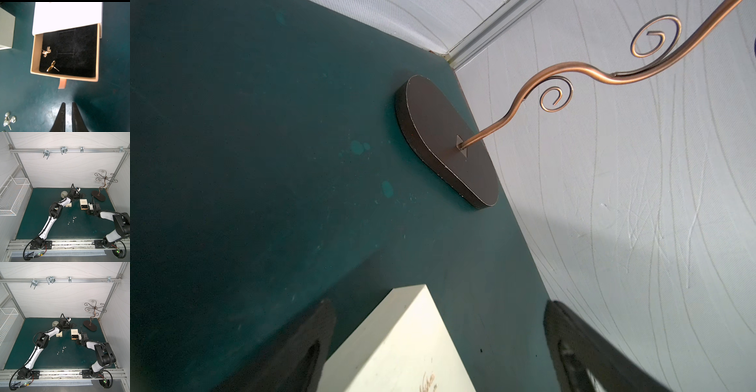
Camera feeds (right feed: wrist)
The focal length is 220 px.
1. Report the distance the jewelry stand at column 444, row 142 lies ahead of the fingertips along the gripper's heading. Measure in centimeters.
20.9cm ahead.
